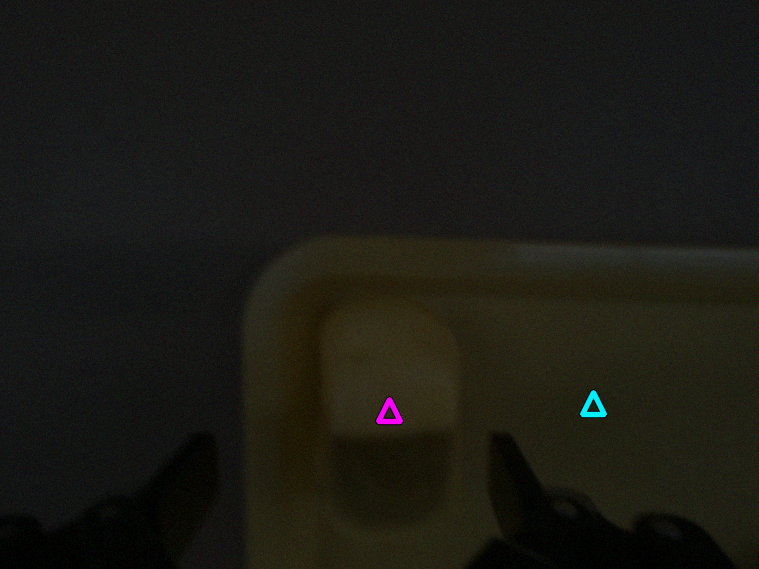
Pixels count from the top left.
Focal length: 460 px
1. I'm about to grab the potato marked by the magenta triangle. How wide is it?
Something like 5.4 cm.
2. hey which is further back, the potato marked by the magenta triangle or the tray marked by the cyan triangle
the tray
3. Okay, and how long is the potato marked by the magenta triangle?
About 9.4 cm.
